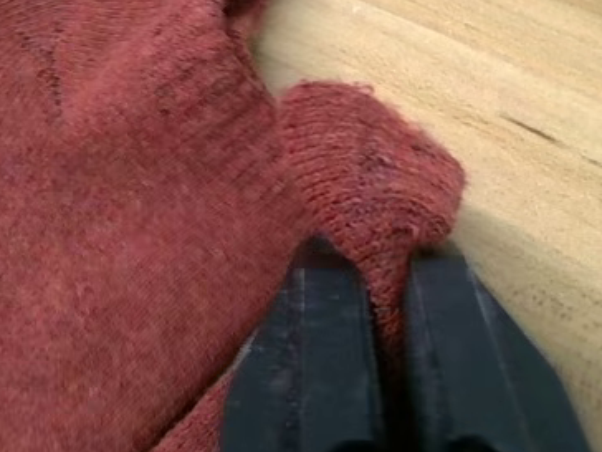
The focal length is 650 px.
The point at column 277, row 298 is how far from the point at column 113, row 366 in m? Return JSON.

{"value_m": 0.033}

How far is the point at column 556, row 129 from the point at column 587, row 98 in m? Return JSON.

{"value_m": 0.011}

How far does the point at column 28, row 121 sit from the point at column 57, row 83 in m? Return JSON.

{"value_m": 0.009}

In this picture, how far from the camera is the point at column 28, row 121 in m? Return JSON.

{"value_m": 0.116}

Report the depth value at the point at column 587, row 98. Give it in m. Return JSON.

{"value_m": 0.137}

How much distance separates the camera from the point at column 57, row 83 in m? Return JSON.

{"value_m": 0.119}

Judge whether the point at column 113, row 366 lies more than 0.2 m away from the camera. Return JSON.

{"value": false}

